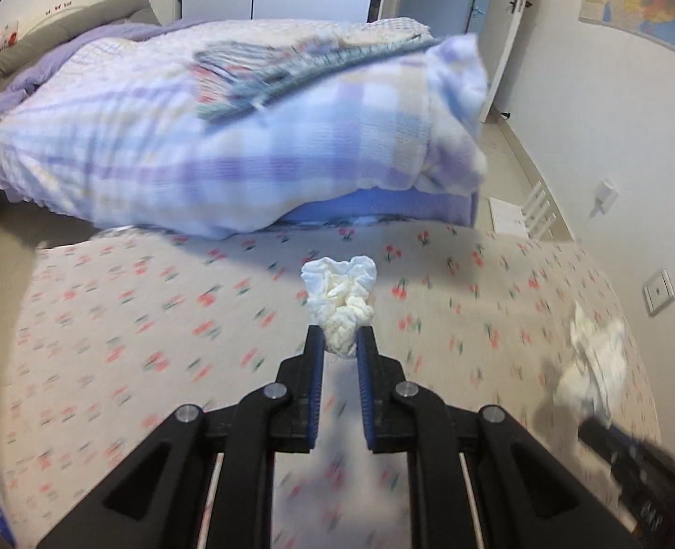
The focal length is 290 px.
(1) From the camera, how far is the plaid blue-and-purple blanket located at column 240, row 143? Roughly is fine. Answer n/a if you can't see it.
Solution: 181 millimeters.
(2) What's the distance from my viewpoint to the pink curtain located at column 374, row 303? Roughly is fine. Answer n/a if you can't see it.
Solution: n/a
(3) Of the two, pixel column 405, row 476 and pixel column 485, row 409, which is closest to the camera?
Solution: Pixel column 485, row 409.
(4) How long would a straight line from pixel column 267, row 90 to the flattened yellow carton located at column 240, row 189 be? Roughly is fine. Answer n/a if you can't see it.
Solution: n/a
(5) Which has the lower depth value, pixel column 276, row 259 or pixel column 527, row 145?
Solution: Pixel column 276, row 259.
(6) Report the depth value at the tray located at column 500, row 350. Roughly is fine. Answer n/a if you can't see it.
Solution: n/a
